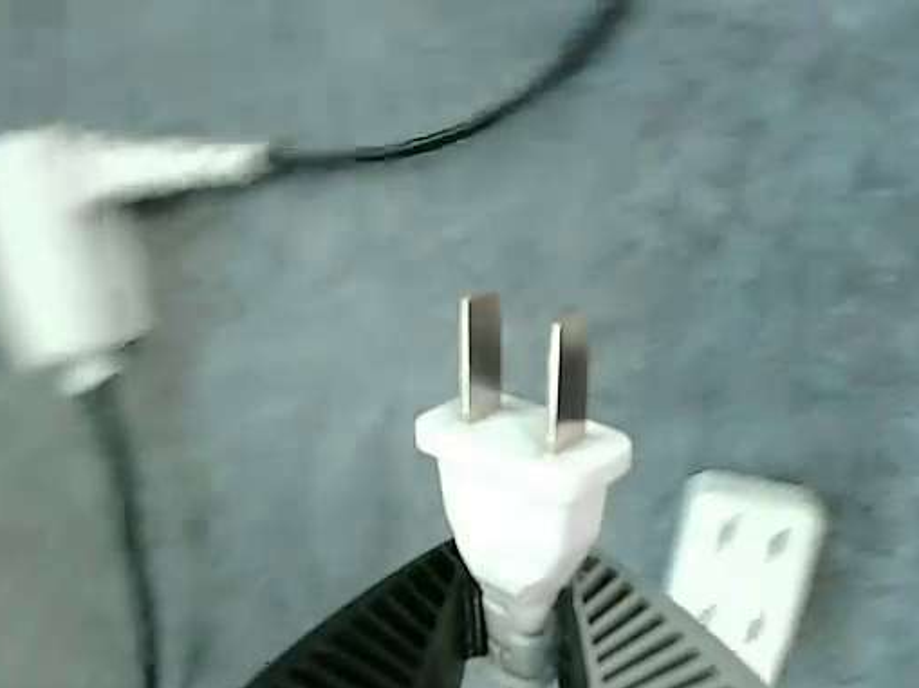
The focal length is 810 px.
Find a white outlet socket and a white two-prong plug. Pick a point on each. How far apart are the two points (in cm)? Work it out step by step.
White outlet socket: at (744, 569), depth ≈ 19.0 cm
White two-prong plug: at (520, 475), depth ≈ 10.5 cm
Offset across the image ≈ 5.8 cm
Depth offset = 19.0 - 10.5 = 8.5 cm
Total distance = √(offset across the image² + depth offset²) = √(5.8² + 8.5²) = 10.3 cm
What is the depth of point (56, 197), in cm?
17.8
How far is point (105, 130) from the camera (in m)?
0.202
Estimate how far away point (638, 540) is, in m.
0.212
